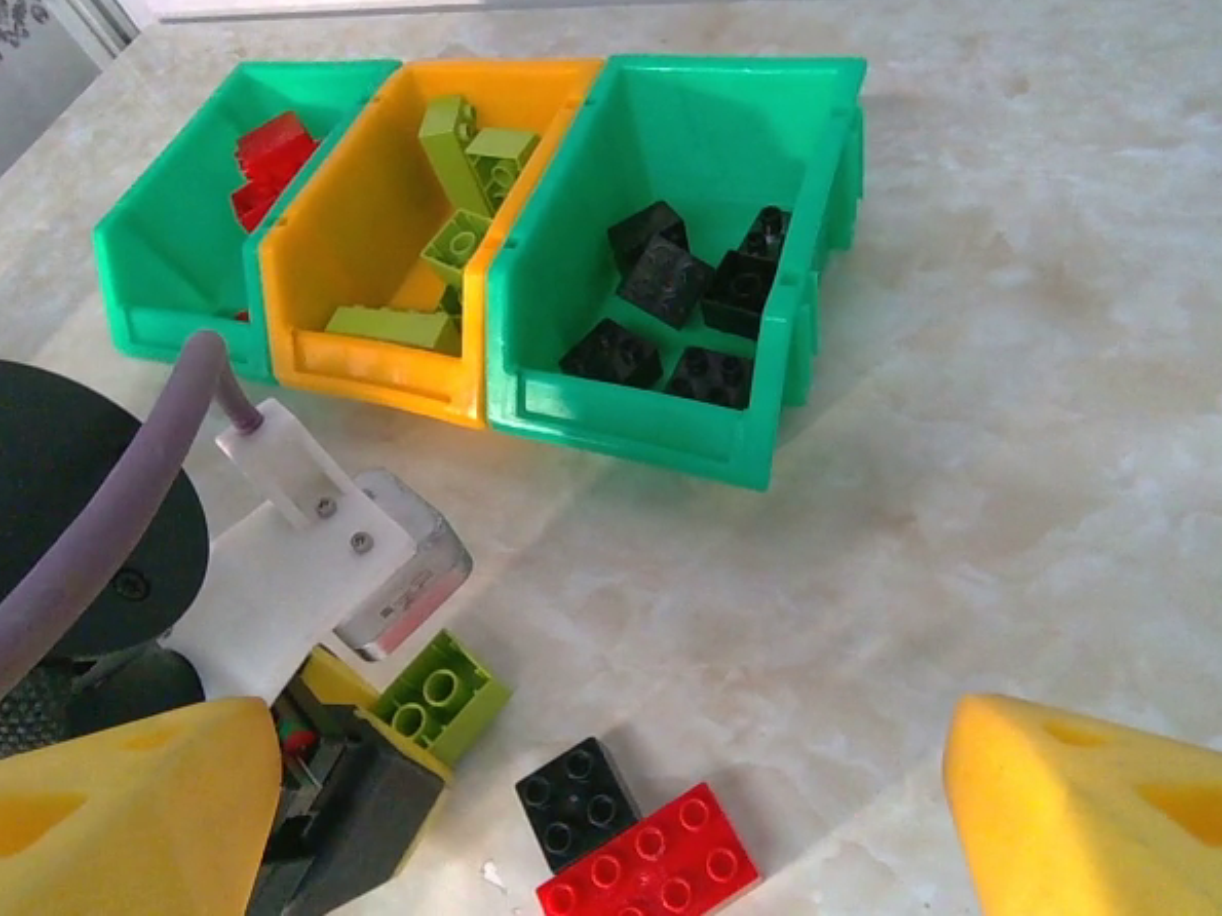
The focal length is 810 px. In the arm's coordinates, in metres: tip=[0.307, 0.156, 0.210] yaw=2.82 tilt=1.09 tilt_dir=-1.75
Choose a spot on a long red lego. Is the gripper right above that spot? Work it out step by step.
Long red lego: at (678, 863)
Going straight down, the gripper lands at: (776, 900)
Error right in the picture ≈ -0.027 m
Error up in the picture ≈ 0.009 m
Picture right, in the arm's axes = (cos(yaw), sin(yaw)) = (cos(2.82), sin(2.82)) = (-0.949, 0.316)
Picture up, in the arm's axes = (-sin(yaw), cos(yaw)) = (-0.316, -0.949)
Move = error right × picture right + error up × picture up = -0.027 × (-0.949, 0.316) + 0.009 × (-0.316, -0.949) = (0.023, -0.017) m
New position = tip + move = (0.307, 0.156) + (0.023, -0.017) = (0.330, 0.139) m
Distance to move = √(0.023² + (-0.017)²) = 0.029 m
Lined up (within 0.02 m)? 0.029 ≥ 0.02, so no
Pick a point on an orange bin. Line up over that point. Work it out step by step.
Orange bin: at (346, 247)
Going straight down, the gripper lands at: (776, 900)
Error right in the picture ≈ -0.173 m
Error up in the picture ≈ 0.283 m
Picture right, in the arm's axes = (cos(yaw), sin(yaw)) = (cos(2.82), sin(2.82)) = (-0.949, 0.316)
Picture up, in the arm's axes = (-sin(yaw), cos(yaw)) = (-0.316, -0.949)
Move = error right × picture right + error up × picture up = -0.173 × (-0.949, 0.316) + 0.283 × (-0.316, -0.949) = (0.075, -0.323) m
New position = tip + move = (0.307, 0.156) + (0.075, -0.323) = (0.382, -0.167) m
Distance to move = √(0.075² + (-0.323)²) = 0.332 m
Already lined up (within 0.02 m)? 0.332 ≥ 0.02, so no
